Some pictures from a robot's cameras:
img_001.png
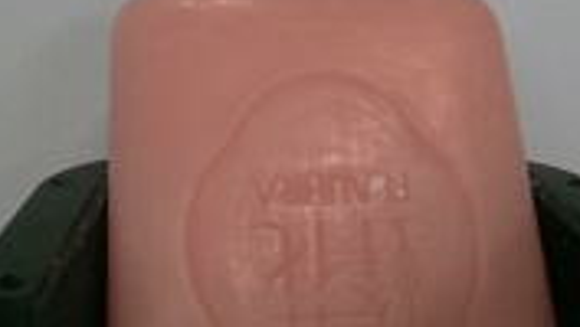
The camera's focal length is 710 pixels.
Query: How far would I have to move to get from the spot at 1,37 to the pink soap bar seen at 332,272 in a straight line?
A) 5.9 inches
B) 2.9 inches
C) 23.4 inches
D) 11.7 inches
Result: B
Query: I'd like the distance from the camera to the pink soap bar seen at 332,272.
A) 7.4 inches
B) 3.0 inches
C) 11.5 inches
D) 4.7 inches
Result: B
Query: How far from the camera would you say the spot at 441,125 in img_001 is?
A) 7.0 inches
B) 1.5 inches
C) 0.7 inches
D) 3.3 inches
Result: D
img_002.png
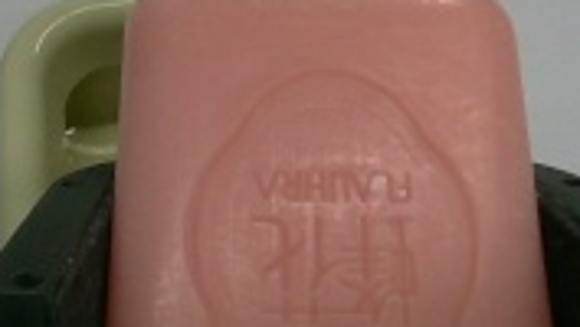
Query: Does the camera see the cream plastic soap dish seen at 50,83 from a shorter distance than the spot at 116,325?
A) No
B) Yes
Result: A
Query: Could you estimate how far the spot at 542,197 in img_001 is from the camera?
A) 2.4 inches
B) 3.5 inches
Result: B
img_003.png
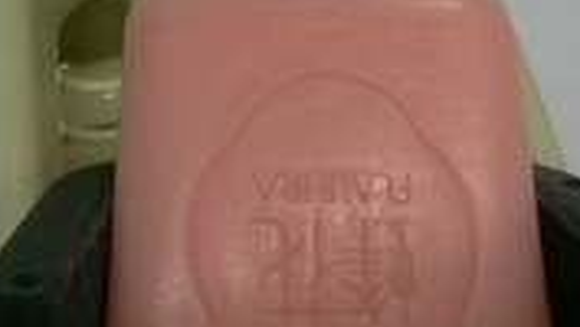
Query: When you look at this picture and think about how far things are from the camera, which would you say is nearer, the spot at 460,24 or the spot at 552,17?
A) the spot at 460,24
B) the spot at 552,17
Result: A
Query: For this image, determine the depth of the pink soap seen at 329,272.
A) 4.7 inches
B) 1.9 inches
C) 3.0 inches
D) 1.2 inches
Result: C
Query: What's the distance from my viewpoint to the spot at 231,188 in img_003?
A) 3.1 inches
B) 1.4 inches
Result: A
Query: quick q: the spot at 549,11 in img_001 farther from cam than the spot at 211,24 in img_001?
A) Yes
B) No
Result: A
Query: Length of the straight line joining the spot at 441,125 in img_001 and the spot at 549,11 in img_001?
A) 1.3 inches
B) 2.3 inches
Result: B
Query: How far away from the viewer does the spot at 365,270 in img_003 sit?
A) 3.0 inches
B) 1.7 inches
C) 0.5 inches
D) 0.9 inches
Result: A
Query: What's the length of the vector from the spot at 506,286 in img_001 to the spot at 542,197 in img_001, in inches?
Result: 0.6 inches
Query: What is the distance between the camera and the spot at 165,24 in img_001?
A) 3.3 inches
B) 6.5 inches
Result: A
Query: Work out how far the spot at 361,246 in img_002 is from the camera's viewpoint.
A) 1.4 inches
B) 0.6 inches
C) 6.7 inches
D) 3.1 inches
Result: D
